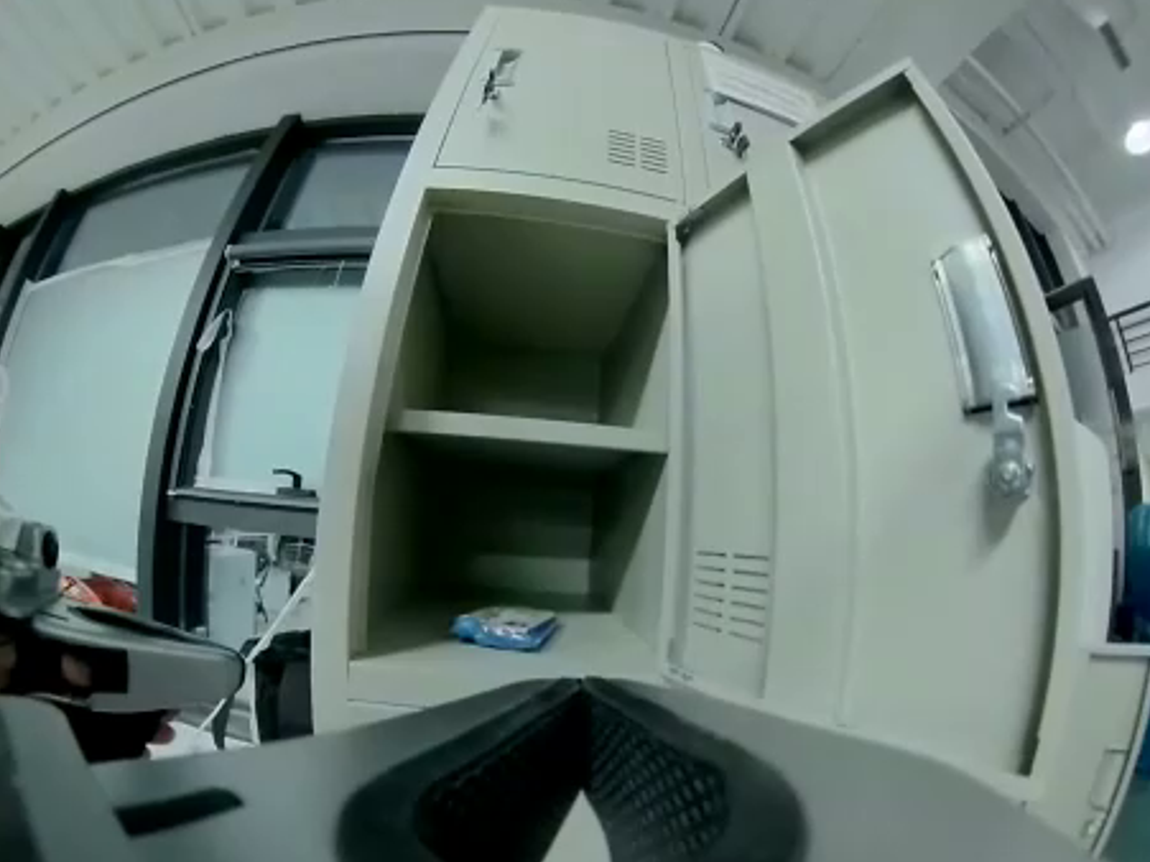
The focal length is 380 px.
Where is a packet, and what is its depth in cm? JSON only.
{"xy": [508, 631], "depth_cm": 33.0}
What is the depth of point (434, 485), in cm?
63.0
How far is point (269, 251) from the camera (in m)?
0.879
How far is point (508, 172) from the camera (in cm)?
31.1
